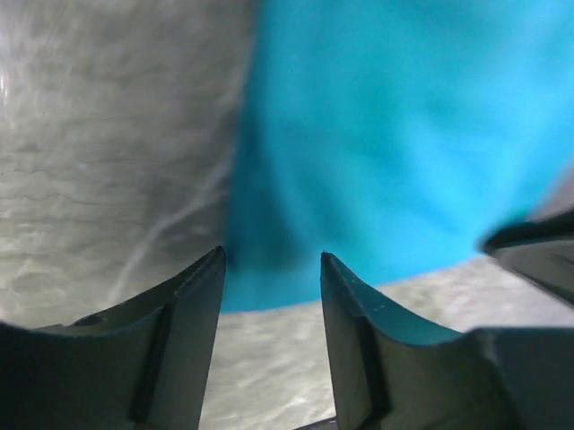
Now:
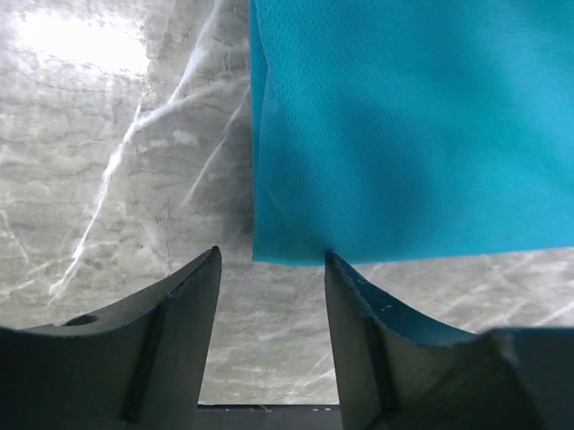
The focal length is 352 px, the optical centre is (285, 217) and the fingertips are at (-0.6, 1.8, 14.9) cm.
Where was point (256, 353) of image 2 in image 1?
[234, 401]
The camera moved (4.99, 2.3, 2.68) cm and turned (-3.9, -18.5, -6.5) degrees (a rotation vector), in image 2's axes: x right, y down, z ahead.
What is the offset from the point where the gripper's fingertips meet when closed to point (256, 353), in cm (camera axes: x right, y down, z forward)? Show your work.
Same point in image 1: (234, 401)
Lens distortion: small
Corrected for the turn = (234, 401) rotated by (3.9, 18.5, 6.5) degrees = (330, 371)
Parallax in x = 330 - 256 = 74 px
Pixels from centre = 330 - 285 = 45 px
Depth = (focal length · move right - pixels from centre · move ahead) / parallax = (352 · 4.99 - 45 · 2.68) / 74 = (1756.48 - 120.6) / 74 = 1635.88 / 74 = 22.1 cm
Right of the camera = (x - centre x) · depth / focal length = (256 - 285) · 22.1 / 352 = -1.8 cm
Down from the camera = (y - centre y) · depth / focal length = (353 - 217) · 22.1 / 352 = 8.5 cm
Offset = (right, down, depth) - fingertips = (-1.8, 8.5, 22.1) - (-0.6, 1.8, 14.9) = (-1.2, 6.7, 7.2) cm
Would closing now pinch that exact spot? no
